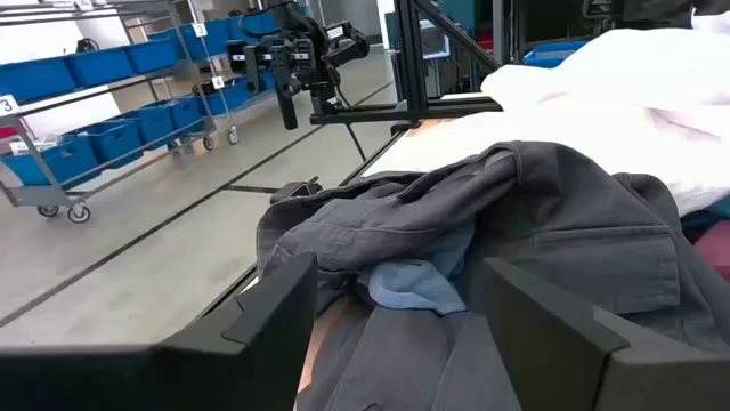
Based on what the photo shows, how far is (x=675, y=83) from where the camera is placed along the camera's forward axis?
12.91 inches

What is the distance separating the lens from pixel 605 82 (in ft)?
1.18

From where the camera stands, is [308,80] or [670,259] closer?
[670,259]

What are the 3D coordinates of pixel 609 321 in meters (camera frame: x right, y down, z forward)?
(0.046, 0.021, 0.068)

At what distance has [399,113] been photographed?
81.9cm

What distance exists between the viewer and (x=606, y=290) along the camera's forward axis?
8.14 inches

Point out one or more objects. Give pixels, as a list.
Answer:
- pale blue scrap (413, 287)

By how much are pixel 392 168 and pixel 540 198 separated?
344 millimetres

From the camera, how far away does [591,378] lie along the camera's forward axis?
0.205ft

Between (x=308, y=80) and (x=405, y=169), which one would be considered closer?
(x=405, y=169)

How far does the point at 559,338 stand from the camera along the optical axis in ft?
0.23

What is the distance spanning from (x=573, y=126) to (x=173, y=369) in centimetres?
39.0

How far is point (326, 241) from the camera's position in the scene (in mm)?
268

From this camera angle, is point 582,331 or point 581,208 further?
point 581,208

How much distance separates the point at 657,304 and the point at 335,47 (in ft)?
2.40

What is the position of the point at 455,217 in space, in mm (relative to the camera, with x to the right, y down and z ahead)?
(58, 7, 236)

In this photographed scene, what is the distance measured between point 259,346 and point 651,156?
0.35m

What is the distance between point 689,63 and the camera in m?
0.34
